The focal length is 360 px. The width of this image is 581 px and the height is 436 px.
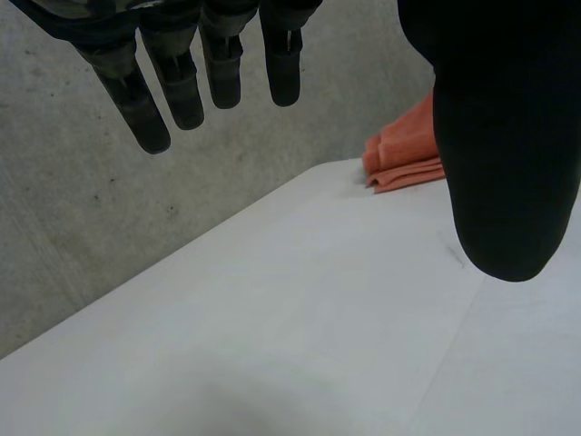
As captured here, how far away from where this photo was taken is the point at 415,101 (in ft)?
4.64

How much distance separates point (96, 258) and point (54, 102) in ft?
0.83

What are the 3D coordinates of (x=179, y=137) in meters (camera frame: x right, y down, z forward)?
(-0.219, -0.163, 0.694)

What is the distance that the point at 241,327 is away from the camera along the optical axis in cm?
37.3

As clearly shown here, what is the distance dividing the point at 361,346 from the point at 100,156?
20.75 inches

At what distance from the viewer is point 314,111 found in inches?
38.62

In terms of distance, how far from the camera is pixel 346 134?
1.09 m

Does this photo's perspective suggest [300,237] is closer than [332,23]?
Yes

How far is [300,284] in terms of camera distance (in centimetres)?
41.2

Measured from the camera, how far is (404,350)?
27.5 cm

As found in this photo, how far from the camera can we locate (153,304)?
49.3 centimetres

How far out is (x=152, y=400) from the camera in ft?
1.03

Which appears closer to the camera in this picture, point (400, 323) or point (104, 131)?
point (400, 323)

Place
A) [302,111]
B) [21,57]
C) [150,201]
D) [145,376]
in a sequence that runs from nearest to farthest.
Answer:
1. [145,376]
2. [21,57]
3. [150,201]
4. [302,111]

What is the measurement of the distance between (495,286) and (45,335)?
597 millimetres

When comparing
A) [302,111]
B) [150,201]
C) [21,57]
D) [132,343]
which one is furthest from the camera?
[302,111]

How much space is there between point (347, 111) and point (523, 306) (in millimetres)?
908

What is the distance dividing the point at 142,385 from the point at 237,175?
1.734ft

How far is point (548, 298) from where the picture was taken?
27.5 centimetres

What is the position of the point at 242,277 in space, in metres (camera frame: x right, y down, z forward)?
(-0.065, 0.076, 0.480)

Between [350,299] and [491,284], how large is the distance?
0.13 metres

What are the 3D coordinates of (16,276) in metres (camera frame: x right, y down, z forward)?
(-0.401, 0.081, 0.516)

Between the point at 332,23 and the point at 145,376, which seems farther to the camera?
the point at 332,23
